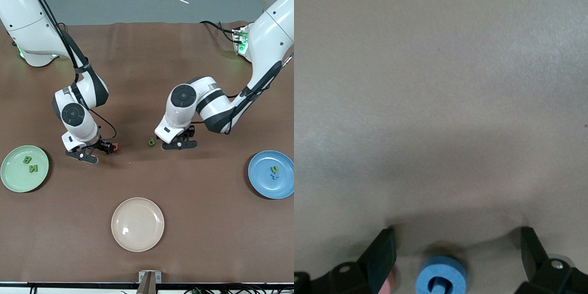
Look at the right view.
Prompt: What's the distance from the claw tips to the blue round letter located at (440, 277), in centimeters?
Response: 2.8 cm

